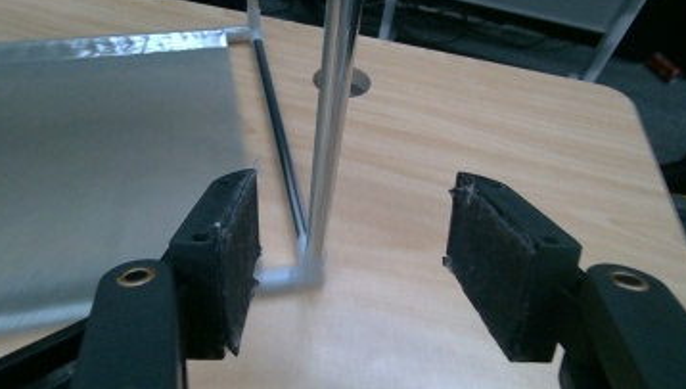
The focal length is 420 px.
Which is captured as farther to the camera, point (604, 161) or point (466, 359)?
point (604, 161)

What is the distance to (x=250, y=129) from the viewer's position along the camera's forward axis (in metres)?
0.30

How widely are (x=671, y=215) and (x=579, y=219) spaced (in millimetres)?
65

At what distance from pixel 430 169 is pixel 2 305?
25.9 centimetres

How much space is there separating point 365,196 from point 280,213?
5.6 centimetres

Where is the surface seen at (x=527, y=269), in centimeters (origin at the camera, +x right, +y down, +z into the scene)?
(3.2, 1.3, 7.4)

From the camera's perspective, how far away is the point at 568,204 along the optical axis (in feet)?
0.93

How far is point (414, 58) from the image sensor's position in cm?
39.4

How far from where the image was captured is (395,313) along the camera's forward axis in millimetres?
218

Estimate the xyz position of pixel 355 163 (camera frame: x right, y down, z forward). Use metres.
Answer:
(0.008, -0.021, 0.290)

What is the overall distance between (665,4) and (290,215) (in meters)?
1.93

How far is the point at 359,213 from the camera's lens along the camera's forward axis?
0.854 feet

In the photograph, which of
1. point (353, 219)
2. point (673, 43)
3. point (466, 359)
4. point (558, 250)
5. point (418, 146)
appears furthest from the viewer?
point (673, 43)

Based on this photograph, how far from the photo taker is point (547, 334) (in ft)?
0.25

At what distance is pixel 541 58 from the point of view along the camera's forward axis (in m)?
1.63

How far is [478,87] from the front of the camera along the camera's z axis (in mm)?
369

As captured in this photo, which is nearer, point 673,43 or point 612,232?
point 612,232

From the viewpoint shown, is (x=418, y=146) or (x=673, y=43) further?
(x=673, y=43)

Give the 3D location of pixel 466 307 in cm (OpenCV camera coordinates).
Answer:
(6.5, 6.0, 22.4)

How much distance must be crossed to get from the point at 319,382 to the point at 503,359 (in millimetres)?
91

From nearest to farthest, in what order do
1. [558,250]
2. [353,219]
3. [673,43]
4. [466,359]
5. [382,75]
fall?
[558,250], [466,359], [353,219], [382,75], [673,43]

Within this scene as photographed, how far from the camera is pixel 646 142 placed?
1.108ft

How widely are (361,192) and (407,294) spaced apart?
0.07 metres
